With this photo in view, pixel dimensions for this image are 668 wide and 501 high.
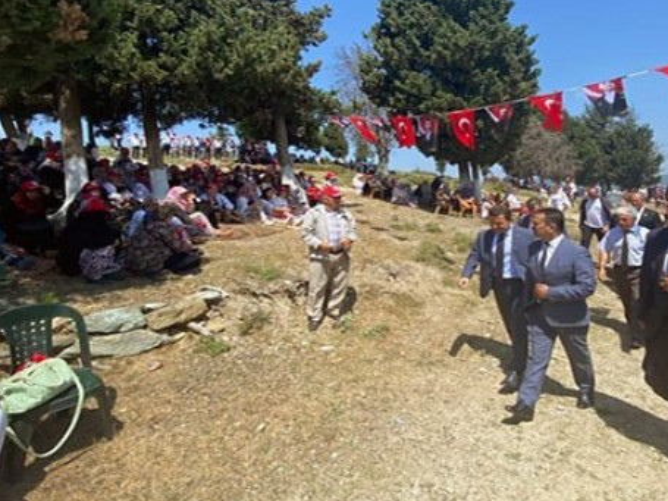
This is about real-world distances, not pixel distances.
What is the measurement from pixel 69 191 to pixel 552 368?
9054 mm

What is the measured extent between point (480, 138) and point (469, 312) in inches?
464

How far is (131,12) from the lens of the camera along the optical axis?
9862 mm

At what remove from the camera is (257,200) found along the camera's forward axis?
489 inches

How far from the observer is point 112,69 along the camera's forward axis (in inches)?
386

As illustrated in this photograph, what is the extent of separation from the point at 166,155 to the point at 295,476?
31.2 m

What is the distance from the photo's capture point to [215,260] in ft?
25.5

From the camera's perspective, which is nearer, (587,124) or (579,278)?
(579,278)

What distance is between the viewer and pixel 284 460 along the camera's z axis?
151 inches

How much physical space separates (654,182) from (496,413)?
6089 cm

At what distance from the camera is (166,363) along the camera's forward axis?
539cm

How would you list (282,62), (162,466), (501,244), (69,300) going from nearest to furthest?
(162,466), (501,244), (69,300), (282,62)

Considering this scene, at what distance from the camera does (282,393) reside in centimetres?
490

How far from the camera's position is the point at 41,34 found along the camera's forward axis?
17.6 feet

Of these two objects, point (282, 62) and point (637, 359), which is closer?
point (637, 359)

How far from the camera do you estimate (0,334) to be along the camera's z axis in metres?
5.14

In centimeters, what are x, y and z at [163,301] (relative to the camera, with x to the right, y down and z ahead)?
(-199, 60, 612)

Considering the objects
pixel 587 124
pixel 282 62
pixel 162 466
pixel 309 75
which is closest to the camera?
pixel 162 466

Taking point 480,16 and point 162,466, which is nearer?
point 162,466

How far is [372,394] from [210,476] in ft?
5.63

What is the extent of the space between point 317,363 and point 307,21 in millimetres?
15222

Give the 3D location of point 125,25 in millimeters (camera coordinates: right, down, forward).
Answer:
(-4062, -4418, 10031)

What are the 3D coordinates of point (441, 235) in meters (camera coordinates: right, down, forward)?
(2.59, -0.36, 11.87)
